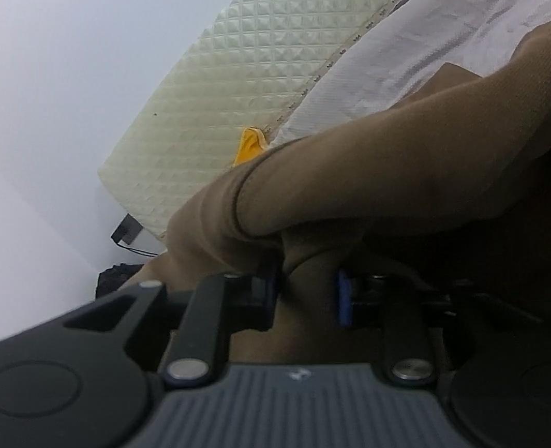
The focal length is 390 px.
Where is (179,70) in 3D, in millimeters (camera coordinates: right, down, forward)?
(-327, -503, 1192)

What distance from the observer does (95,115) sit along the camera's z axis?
55.05 inches

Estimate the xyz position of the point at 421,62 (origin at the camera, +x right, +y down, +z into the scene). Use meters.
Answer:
(0.310, -0.339, 0.729)

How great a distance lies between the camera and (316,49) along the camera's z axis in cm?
110.5

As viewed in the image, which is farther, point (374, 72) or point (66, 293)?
point (66, 293)

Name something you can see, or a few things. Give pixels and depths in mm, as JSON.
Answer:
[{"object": "cream quilted headboard", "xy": [296, 18], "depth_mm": 1081}]

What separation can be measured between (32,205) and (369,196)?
190.1 cm

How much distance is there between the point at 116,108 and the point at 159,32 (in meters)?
0.345

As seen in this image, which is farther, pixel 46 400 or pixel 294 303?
pixel 294 303

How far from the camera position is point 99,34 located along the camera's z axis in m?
1.270

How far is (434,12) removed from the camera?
71.6 centimetres

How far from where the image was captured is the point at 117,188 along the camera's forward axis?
1.378m

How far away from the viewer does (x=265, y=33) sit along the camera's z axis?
1112 millimetres

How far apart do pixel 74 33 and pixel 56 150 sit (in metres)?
0.506

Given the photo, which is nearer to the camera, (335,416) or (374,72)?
(335,416)

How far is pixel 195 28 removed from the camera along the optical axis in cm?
123.7

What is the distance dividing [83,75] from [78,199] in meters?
0.531

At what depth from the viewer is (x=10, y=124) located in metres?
1.435
